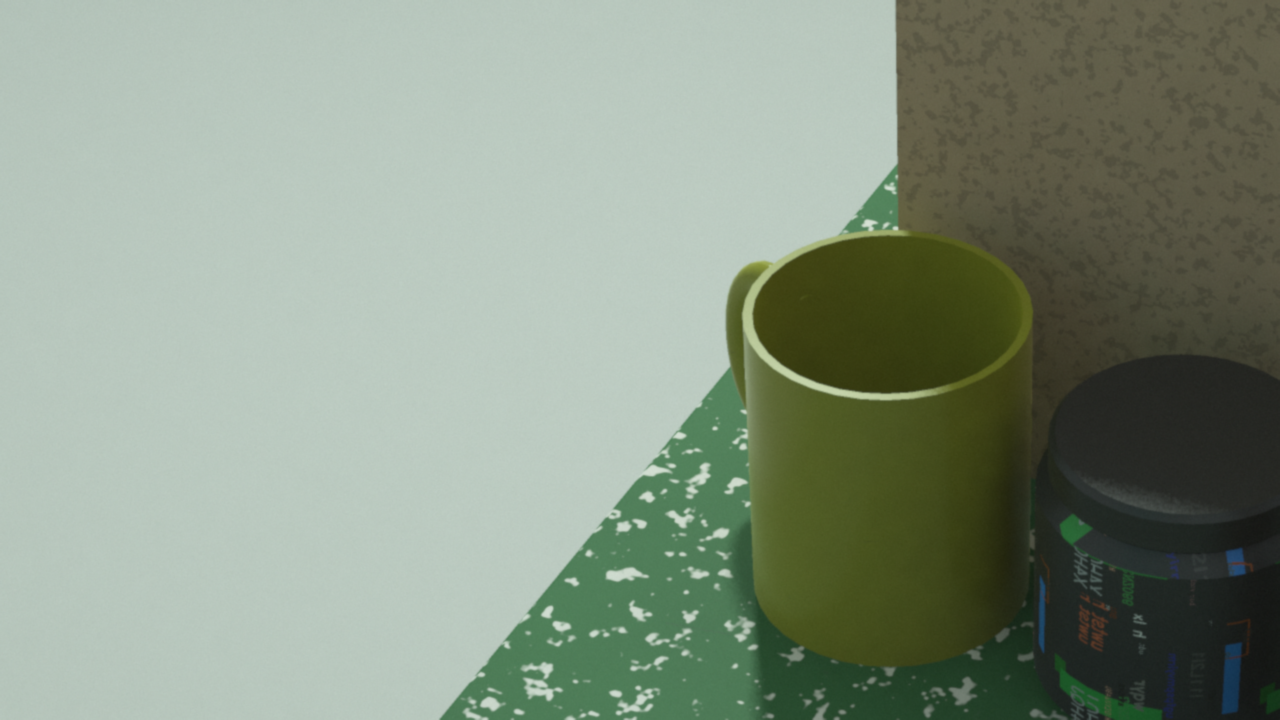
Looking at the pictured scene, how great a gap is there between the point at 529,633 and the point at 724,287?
1.409 m

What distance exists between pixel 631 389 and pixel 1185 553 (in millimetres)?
1431

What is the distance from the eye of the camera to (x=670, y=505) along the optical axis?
4.232ft

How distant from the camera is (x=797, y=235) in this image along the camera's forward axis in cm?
268.6

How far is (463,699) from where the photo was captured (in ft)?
3.991

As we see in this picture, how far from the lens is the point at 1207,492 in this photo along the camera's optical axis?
1.132 m

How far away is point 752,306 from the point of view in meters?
1.198

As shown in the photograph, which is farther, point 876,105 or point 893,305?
point 876,105

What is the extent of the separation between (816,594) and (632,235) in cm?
149.5

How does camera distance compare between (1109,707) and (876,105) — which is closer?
(1109,707)

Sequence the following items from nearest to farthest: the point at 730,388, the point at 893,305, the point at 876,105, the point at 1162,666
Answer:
the point at 1162,666, the point at 893,305, the point at 730,388, the point at 876,105

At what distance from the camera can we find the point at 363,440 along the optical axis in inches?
99.28

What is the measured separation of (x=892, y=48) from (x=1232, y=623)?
1761 millimetres

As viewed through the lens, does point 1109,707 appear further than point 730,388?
No

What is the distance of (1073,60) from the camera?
118.8 cm

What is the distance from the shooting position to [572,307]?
8.629ft

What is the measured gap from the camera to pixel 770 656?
1.226 meters

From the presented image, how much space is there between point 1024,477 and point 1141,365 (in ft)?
0.181

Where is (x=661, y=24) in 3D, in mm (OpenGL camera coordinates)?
(16, 254, -2920)

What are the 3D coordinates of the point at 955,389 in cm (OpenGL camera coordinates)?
(9.5, -0.9, -115.8)

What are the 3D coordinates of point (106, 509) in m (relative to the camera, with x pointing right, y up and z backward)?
(-0.343, -0.096, -2.477)

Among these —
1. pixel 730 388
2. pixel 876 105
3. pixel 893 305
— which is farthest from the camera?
pixel 876 105

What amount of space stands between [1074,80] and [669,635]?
0.220 m
